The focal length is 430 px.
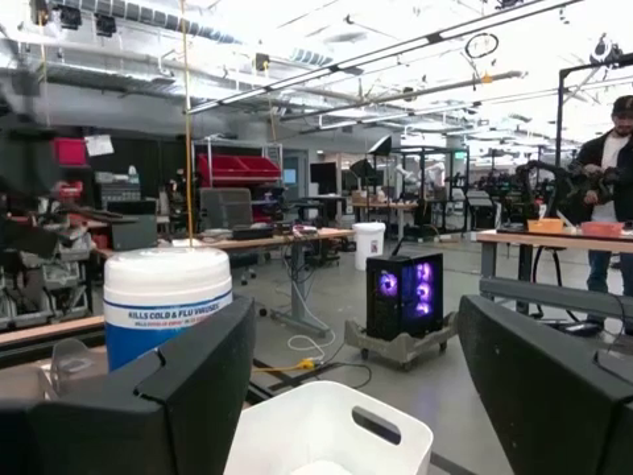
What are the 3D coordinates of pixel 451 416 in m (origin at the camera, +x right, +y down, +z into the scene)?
(0.586, 0.774, 1.840)

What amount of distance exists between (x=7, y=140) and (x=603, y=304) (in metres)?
2.058

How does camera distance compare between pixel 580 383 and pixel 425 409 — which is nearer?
pixel 580 383

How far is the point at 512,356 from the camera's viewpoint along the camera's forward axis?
0.081m

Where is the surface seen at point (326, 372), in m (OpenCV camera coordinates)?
(0.053, 0.728, 2.295)

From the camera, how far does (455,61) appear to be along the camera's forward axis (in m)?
4.980

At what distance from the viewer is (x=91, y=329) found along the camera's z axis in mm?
780

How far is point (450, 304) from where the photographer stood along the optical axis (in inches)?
121.33

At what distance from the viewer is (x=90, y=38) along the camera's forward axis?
398.2cm

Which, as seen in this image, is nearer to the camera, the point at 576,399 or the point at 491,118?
the point at 576,399

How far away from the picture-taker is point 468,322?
0.328 feet

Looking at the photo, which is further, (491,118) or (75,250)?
(491,118)

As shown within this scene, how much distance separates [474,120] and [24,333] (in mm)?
5240

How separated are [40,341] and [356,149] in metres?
4.923

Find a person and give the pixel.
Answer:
(617,201)

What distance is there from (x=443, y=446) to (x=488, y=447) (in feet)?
0.548

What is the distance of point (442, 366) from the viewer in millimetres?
2332

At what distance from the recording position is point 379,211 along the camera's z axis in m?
4.909
